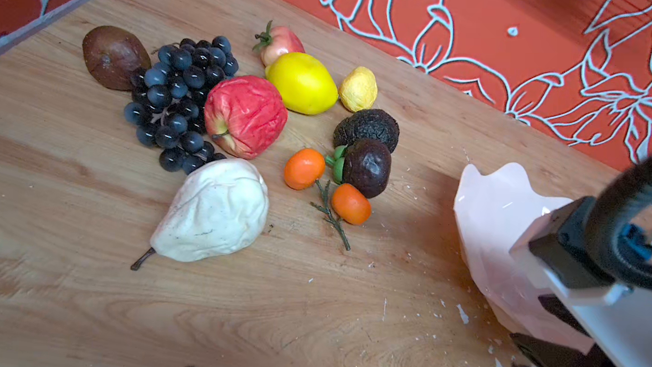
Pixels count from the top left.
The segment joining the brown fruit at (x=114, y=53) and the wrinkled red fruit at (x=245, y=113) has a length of 12.4 cm.
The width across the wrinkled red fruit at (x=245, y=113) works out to 7.7 cm.
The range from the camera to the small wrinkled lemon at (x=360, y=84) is 41.9 cm.
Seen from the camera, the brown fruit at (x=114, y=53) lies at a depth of 27.9 cm.
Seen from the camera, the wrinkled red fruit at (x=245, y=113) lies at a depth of 28.6 cm.
